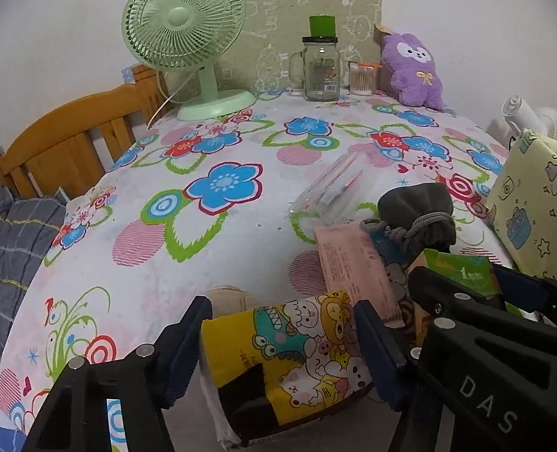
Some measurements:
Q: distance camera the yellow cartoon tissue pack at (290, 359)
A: 8.5 cm.
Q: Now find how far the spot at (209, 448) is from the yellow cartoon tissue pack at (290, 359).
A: 7.3 cm.
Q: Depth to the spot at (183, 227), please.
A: 21.1 cm.
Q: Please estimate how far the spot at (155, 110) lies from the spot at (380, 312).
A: 65.9 cm.
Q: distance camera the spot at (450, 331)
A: 5.4 cm.
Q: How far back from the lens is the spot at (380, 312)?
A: 12.8 cm.
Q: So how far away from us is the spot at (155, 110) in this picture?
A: 54.9 cm.
